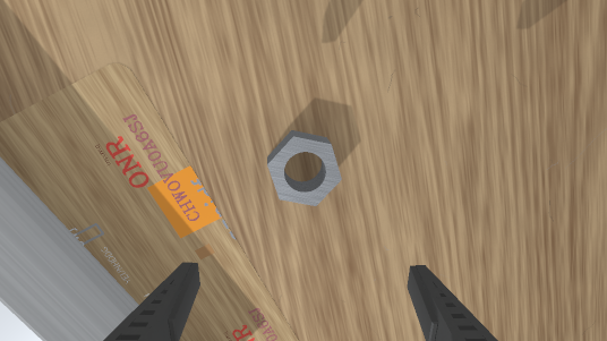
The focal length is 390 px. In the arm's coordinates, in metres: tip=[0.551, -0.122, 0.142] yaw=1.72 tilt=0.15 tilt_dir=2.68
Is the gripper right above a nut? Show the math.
Nut: at (311, 186)
Where the gripper would land: (291, 192)
Offset right in the picture: about 0.011 m
Offset up in the picture: about 0.008 m
Picture right, in the arm's axes = (cos(yaw), sin(yaw)) = (cos(1.72), sin(1.72)) = (-0.149, 0.989)
Picture up, in the arm's axes = (-sin(yaw), cos(yaw)) = (-0.989, -0.149)
Move = offset right * picture right + offset up * picture up = 0.011 * (-0.149, 0.989) + 0.008 * (-0.989, -0.149) = (-0.010, 0.010) m
Target = tip + move = (0.551, -0.122) + (-0.010, 0.010) = (0.541, -0.112) m
Distance to move = sqrt((-0.010)^2 + 0.010^2) = 0.014 m
Lined up (within 0.02 m)? 0.014 < 0.02, so yes
